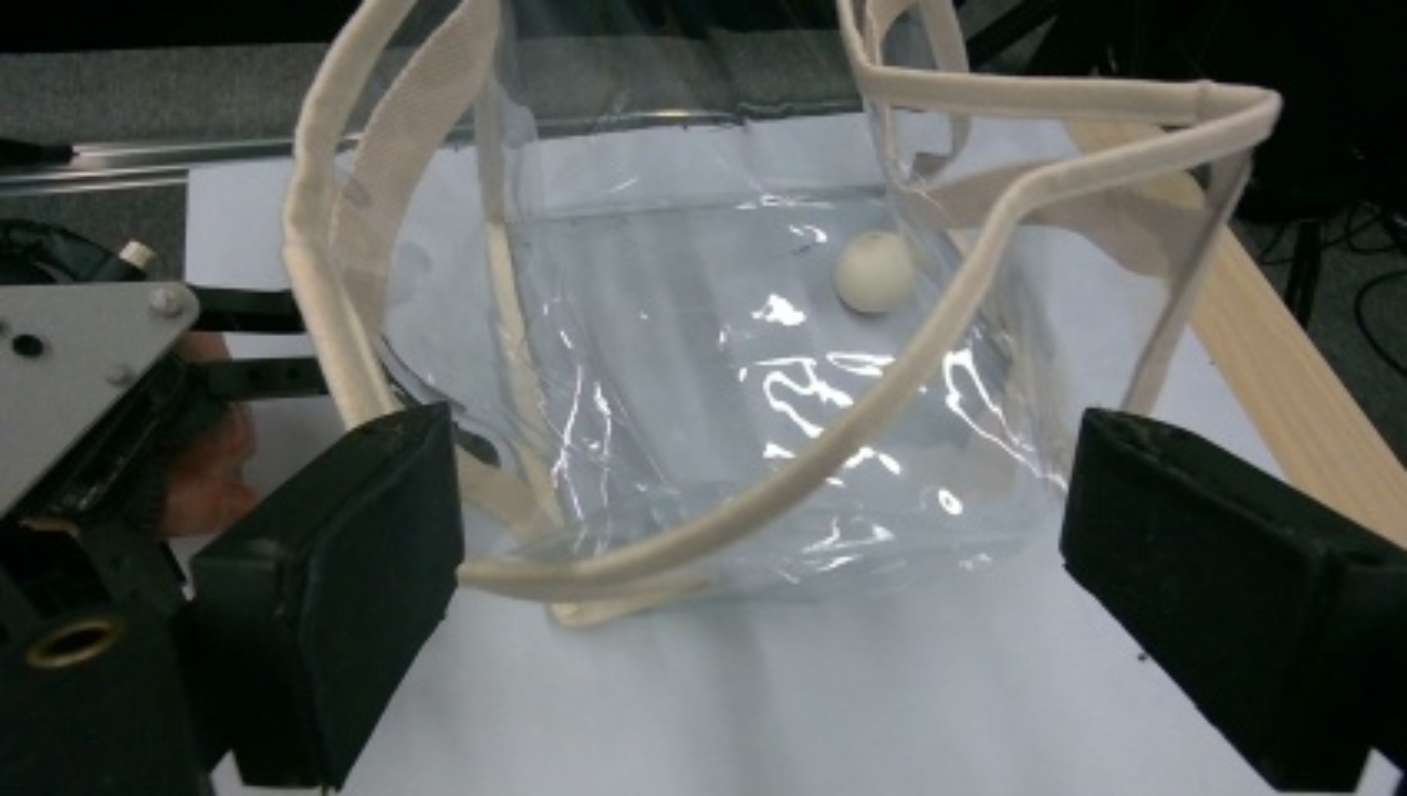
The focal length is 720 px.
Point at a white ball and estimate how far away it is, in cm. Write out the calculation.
Location: (877, 273)
Edge pixels: (837, 273), (914, 273)
Size in the image = 914 - 837 = 77 px
Real size ≈ 4.2 cm
Depth = focal length × real size / size in the image = 720 × 4.2 / 77 = 39.3 cm
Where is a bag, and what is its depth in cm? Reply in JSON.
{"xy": [774, 323], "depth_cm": 35.9}
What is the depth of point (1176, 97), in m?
0.178
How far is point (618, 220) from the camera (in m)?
0.374
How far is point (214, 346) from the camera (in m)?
0.213
